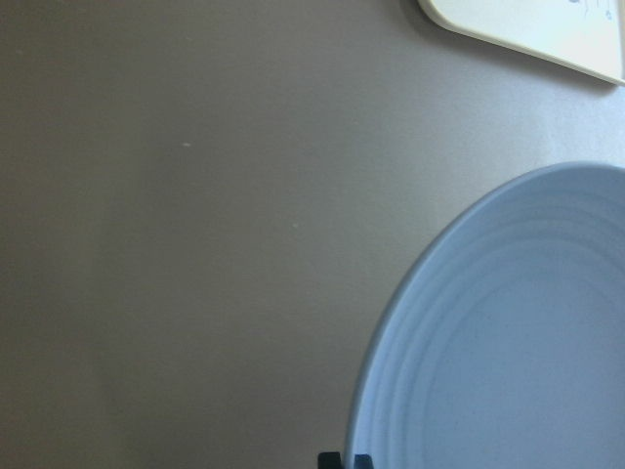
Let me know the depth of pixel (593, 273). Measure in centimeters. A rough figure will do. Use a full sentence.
Along the camera's viewing axis, pixel (593, 273) is 20 cm out.
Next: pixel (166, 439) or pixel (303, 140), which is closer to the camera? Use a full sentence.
Between pixel (303, 140) and pixel (166, 439), the nearer to the camera turns out to be pixel (166, 439).
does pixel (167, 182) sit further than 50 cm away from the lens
no
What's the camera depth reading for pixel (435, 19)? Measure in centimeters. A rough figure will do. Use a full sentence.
As far as I can tell, pixel (435, 19) is 33 cm from the camera.
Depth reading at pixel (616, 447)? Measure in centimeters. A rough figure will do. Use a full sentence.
The camera sees pixel (616, 447) at a depth of 22 cm.
